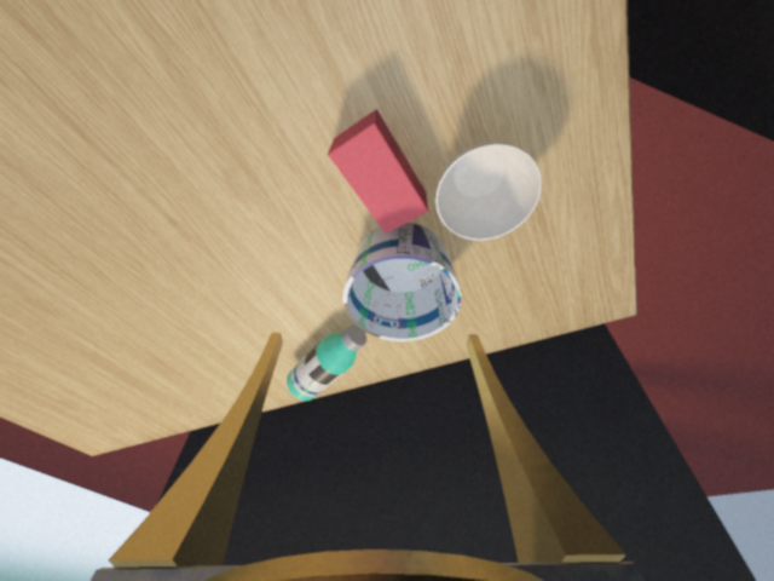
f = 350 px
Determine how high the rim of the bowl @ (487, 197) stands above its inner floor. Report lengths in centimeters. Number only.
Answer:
4.4
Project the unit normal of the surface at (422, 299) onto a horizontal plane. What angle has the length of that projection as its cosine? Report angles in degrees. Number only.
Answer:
9
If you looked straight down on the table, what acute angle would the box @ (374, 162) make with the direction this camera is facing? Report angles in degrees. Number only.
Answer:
34
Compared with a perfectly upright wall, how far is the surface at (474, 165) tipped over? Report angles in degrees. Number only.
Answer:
90
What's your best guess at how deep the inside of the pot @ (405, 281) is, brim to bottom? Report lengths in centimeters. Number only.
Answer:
6.6
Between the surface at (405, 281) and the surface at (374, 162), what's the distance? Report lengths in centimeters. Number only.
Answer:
16.2
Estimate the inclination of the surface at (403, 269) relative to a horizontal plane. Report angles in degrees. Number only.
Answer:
0
